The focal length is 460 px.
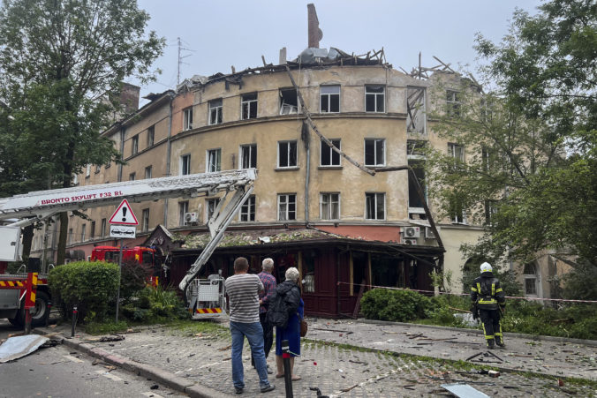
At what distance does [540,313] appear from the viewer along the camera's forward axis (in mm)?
13750

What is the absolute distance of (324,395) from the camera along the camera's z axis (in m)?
5.89

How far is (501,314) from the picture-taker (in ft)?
33.5

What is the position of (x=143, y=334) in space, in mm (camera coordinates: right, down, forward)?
(-3926, 3445, 11539)

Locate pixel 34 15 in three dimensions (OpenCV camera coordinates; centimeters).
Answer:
(-1202, -837, 2077)

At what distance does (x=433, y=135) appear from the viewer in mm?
26172

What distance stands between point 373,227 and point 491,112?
7.98 metres

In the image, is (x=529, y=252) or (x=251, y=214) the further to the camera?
(x=251, y=214)

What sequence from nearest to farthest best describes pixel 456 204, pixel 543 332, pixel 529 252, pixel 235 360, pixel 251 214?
1. pixel 235 360
2. pixel 543 332
3. pixel 529 252
4. pixel 456 204
5. pixel 251 214

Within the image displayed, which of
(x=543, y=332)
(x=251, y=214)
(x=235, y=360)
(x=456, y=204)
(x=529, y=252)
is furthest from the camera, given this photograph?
(x=251, y=214)

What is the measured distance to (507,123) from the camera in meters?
21.0

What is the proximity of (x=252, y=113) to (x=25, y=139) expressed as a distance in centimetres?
1203

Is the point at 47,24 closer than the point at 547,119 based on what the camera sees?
No

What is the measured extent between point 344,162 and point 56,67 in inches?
590

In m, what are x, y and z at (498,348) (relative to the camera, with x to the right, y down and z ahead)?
(4.36, 3.25, 9.93)

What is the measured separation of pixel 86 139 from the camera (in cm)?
2091

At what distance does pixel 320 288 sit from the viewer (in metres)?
17.7

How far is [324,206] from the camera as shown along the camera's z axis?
80.7ft

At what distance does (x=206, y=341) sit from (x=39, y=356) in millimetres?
3347

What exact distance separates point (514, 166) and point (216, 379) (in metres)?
18.6

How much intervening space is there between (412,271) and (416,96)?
1154cm

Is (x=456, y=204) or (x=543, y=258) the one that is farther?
(x=543, y=258)

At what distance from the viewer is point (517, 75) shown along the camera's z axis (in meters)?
17.0
